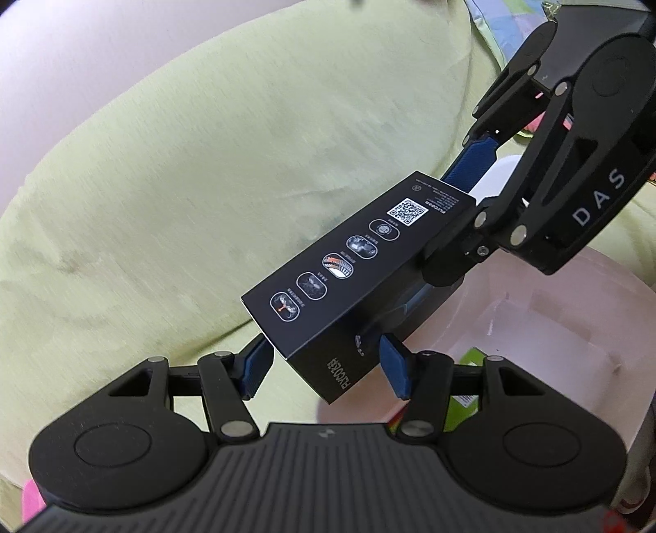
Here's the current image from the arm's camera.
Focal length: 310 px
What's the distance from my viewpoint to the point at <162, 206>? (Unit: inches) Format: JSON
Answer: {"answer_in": 8.9}
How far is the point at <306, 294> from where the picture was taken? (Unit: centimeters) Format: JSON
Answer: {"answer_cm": 12.6}
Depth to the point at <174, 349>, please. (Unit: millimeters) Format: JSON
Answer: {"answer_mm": 285}
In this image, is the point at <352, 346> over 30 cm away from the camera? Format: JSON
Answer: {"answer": false}
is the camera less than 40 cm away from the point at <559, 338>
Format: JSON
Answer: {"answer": true}
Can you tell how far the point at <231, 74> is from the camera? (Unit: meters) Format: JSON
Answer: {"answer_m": 0.211}
